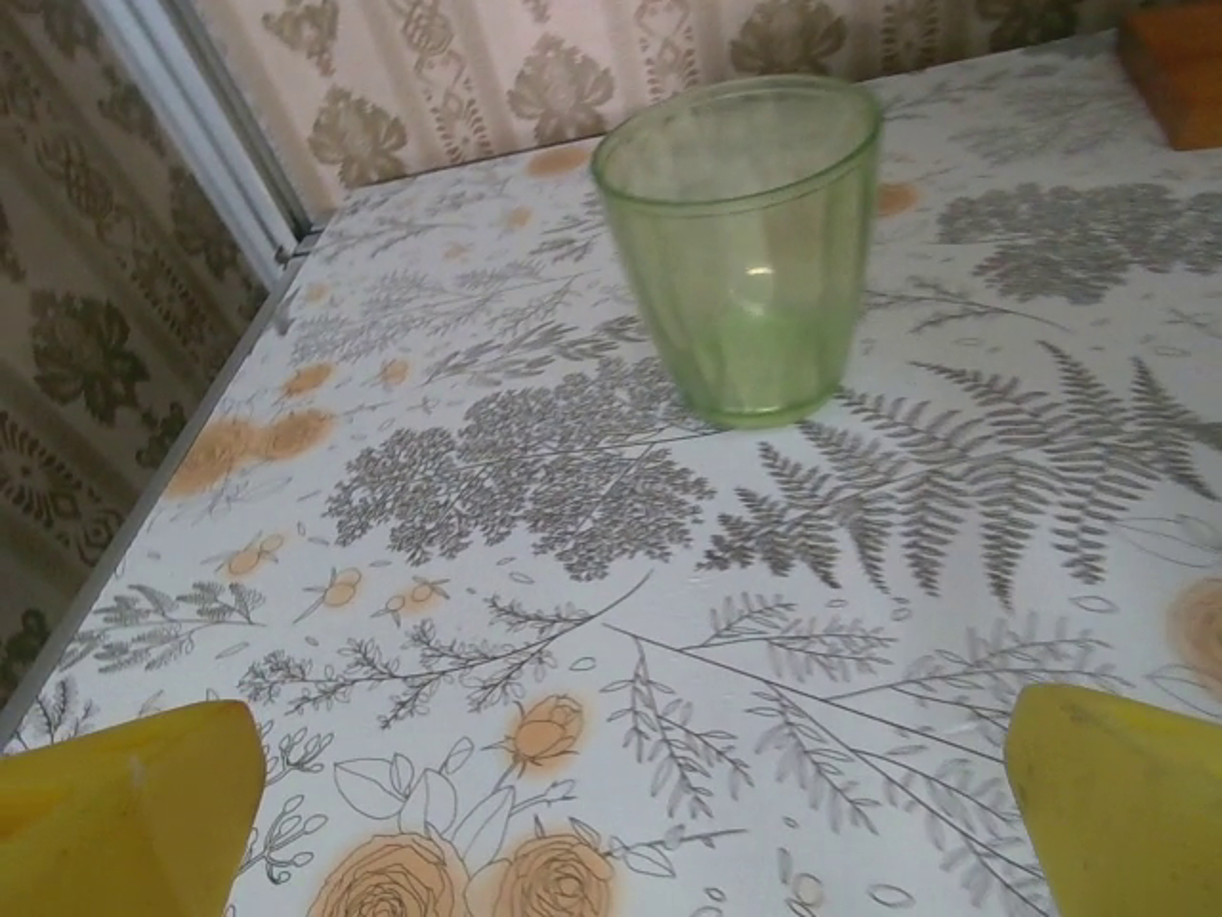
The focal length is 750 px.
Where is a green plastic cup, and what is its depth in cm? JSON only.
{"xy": [745, 161], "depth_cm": 23.8}
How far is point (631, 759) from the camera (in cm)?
18.7
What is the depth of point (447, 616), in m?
0.231
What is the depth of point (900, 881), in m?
0.155
